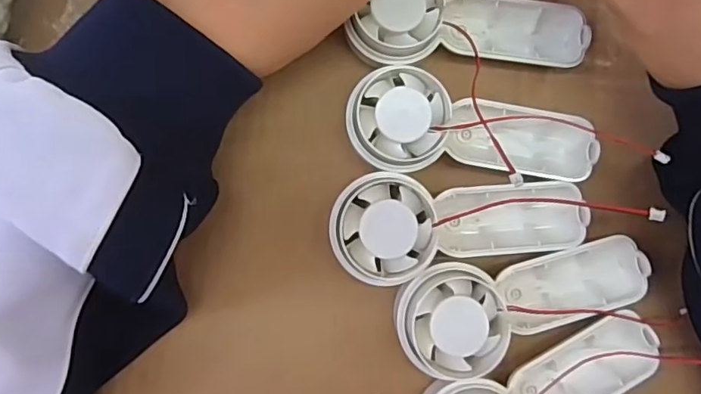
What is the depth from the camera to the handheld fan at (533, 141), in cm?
24.4
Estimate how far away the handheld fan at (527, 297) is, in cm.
23.5
